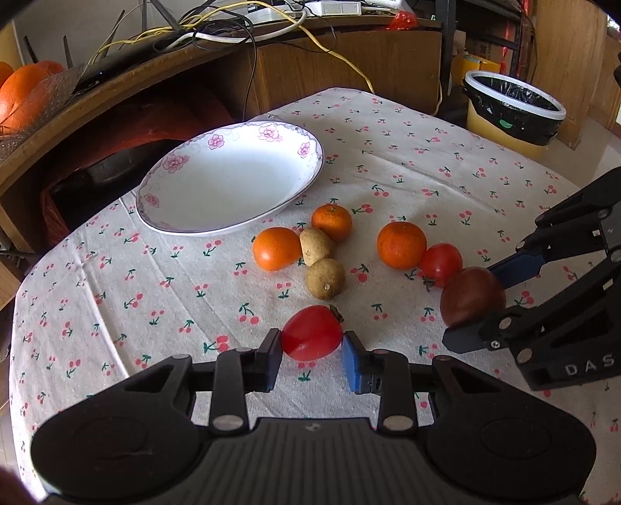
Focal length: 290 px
Q: Depth estimate for the tomato at (313, 333), please. Tell me briefly.
A: Maybe 14.8 cm.
Q: i need the depth for point (224, 131)
Answer in a sentence.
A: The camera is 29.9 cm from point (224, 131).
Q: How far is point (186, 310) away from the tomato at (313, 333)? Answer in a sentence.
A: I get 9.9 cm.
Q: Under 20 cm from the camera, point (510, 178)?
A: no
